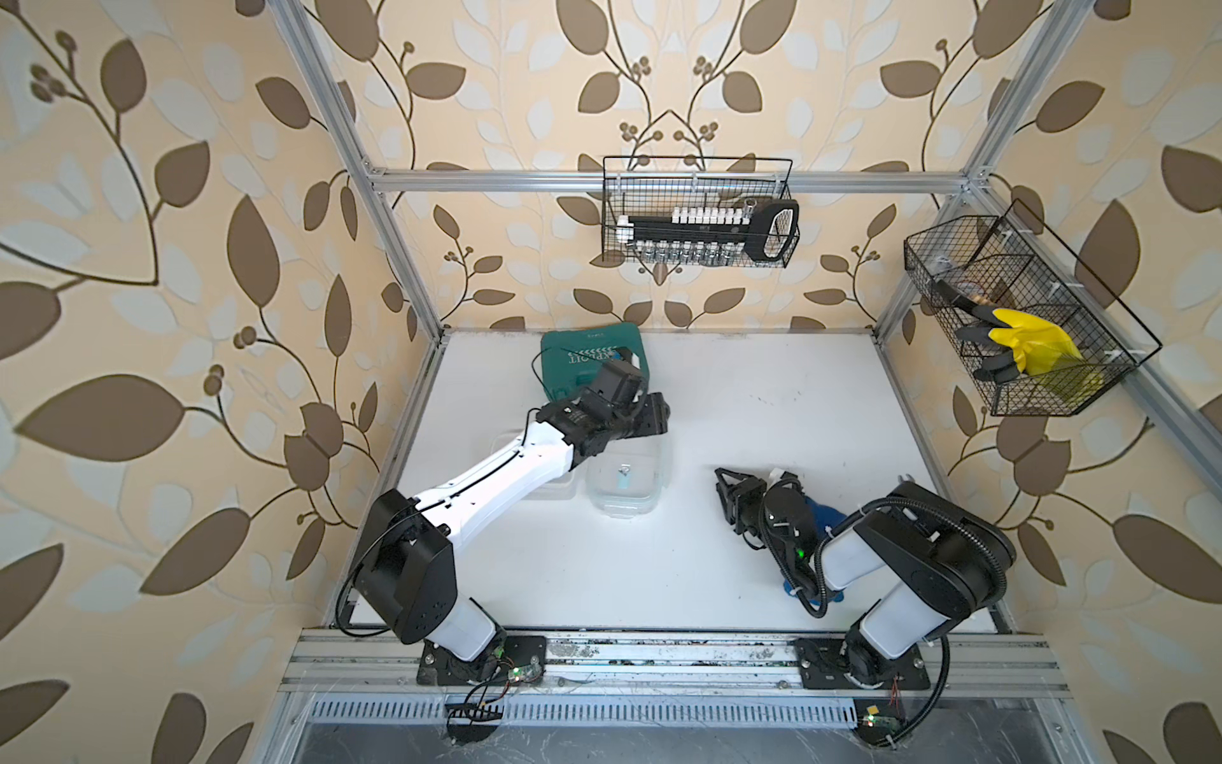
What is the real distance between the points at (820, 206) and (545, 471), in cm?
82.1
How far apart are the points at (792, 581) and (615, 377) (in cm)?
41.4
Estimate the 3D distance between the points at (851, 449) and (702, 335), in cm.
45.0
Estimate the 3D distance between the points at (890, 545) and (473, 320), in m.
1.080
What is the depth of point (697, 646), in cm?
77.4
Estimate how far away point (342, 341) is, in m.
0.906
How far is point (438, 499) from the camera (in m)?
0.459
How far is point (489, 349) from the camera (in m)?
1.211
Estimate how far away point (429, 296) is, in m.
1.191
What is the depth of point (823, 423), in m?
1.047
